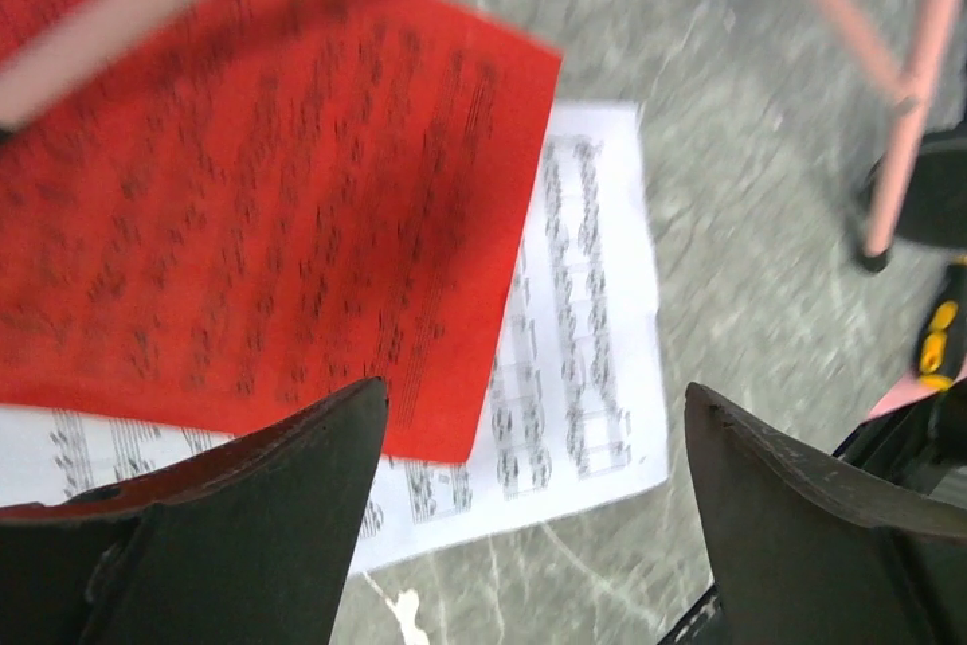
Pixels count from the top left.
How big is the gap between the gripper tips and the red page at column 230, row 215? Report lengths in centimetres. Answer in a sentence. The gap between the jaw tips and the red page at column 230, row 215 is about 16.4 centimetres.
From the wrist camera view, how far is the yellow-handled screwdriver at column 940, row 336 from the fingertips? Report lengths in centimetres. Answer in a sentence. The yellow-handled screwdriver at column 940, row 336 lies roughly 38.8 centimetres from the fingertips.
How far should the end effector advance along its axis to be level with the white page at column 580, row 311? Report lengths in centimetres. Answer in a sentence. The axial distance from the jaws to the white page at column 580, row 311 is 11.8 centimetres.
